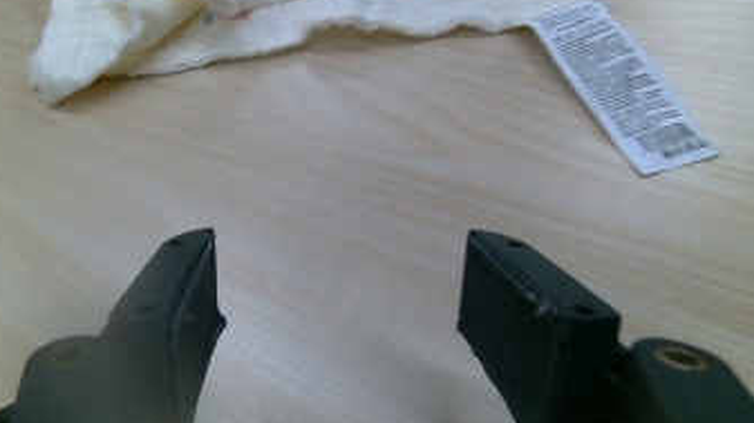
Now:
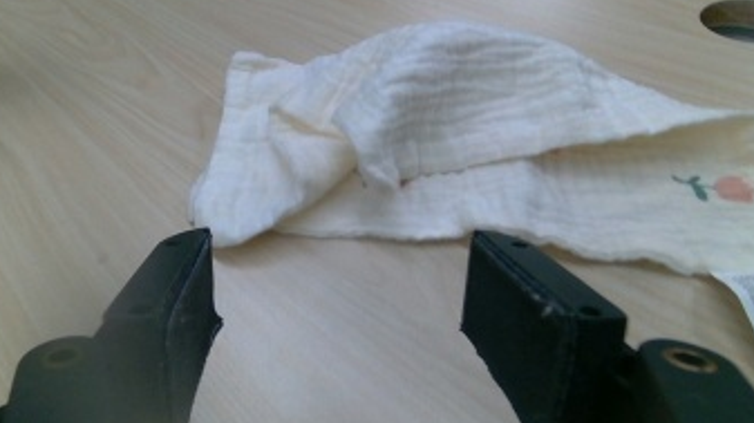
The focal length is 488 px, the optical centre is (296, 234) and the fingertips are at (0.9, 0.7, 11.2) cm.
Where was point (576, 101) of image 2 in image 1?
out of view
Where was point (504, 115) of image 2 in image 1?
out of view
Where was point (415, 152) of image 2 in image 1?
out of view
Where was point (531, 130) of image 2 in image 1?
out of view
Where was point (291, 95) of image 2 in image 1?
out of view
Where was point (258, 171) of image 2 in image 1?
[99, 32]
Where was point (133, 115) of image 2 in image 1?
out of view
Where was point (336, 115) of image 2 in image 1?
out of view
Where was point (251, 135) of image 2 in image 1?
[88, 5]
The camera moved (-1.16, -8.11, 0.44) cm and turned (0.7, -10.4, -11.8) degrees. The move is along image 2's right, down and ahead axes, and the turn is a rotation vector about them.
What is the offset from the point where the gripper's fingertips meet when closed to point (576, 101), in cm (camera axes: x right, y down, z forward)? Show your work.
Same point in image 1: out of view, so can't triangulate
Estimated depth ~ 22.3 cm
Right of the camera = (x - centre x) * depth / focal length = (576 - 296) * 22.3 / 488 = 12.8 cm
Down from the camera = (y - centre y) * depth / focal length = (101 - 234) * 22.3 / 488 = -6.1 cm
Offset = (right, down, depth) - fingertips = (12.8, -6.1, 22.3) - (0.9, 0.7, 11.2) = (11.9, -6.8, 11.1) cm
Between the fingers? no
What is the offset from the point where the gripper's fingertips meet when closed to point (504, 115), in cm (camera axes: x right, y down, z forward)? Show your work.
Same point in image 1: out of view, so can't triangulate
Estimated depth ~ 23.7 cm
Right of the camera = (x - centre x) * depth / focal length = (504 - 296) * 23.7 / 488 = 10.1 cm
Down from the camera = (y - centre y) * depth / focal length = (115 - 234) * 23.7 / 488 = -5.8 cm
Offset = (right, down, depth) - fingertips = (10.1, -5.8, 23.7) - (0.9, 0.7, 11.2) = (9.2, -6.5, 12.5) cm
Between the fingers? no
